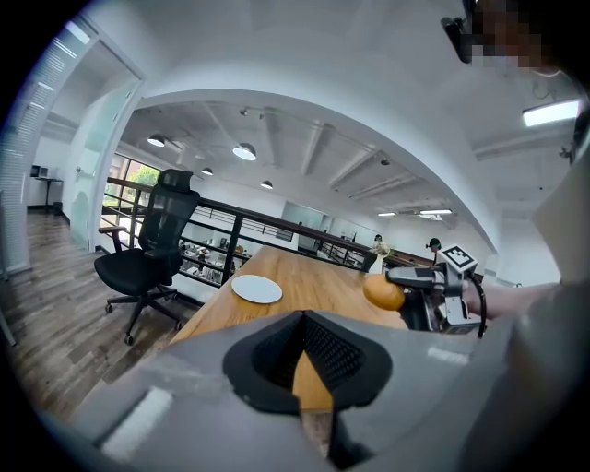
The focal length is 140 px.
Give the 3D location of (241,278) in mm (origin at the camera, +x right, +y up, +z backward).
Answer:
(-178, -129, -418)

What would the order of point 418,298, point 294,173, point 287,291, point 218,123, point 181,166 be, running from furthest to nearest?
point 294,173 → point 181,166 → point 218,123 → point 287,291 → point 418,298

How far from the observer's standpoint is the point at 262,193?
614.0cm

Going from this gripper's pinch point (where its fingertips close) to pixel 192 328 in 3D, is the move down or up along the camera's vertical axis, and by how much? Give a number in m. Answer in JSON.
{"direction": "down", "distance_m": 0.107}

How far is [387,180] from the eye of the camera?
13.018 feet

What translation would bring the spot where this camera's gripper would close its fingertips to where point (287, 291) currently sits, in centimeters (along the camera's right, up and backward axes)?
(-4.3, -12.7, -34.1)

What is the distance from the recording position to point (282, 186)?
606.9cm

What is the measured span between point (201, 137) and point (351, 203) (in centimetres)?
681.1

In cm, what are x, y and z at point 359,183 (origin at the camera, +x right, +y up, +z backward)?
(243.5, 217.1, -505.8)

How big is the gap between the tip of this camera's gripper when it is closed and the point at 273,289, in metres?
0.339

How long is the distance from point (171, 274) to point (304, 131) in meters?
4.279

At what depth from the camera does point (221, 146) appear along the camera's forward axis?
434.3 cm

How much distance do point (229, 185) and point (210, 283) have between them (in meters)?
6.022

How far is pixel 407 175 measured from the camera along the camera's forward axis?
3245 millimetres

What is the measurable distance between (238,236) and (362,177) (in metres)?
4.926

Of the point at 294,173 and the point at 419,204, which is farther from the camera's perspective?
the point at 294,173

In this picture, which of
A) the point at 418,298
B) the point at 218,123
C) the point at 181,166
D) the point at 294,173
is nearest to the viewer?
the point at 418,298

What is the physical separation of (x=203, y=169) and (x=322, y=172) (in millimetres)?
5111

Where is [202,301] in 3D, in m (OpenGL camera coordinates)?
(-0.860, -0.574, -1.050)

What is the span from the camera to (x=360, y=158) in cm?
347.5

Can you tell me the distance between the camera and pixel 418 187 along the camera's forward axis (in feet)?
11.098

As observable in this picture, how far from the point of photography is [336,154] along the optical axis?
155.94 inches

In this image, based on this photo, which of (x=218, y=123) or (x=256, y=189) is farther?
(x=256, y=189)

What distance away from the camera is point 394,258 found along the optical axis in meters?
1.176

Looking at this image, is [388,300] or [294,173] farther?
[294,173]

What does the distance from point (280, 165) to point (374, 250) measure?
5.893 metres

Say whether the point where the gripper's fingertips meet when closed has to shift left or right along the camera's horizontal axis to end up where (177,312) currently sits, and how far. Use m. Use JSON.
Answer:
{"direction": "left", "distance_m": 1.022}
